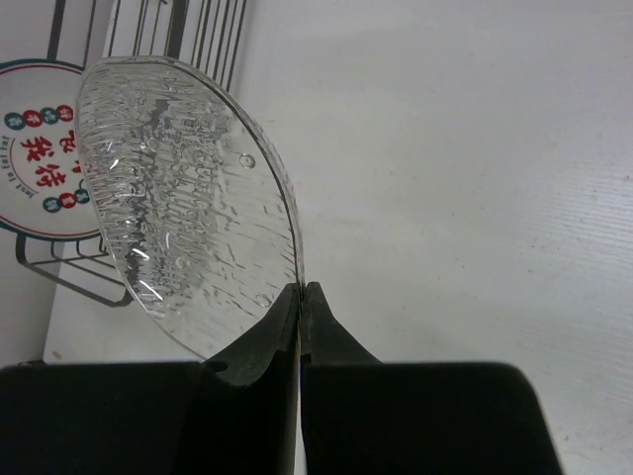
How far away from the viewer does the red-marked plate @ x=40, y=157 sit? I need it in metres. 0.432
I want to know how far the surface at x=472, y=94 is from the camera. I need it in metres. 0.300
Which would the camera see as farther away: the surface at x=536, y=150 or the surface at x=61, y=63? surface at x=61, y=63
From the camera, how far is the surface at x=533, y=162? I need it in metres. 0.274
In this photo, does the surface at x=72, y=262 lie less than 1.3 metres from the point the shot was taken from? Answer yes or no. yes
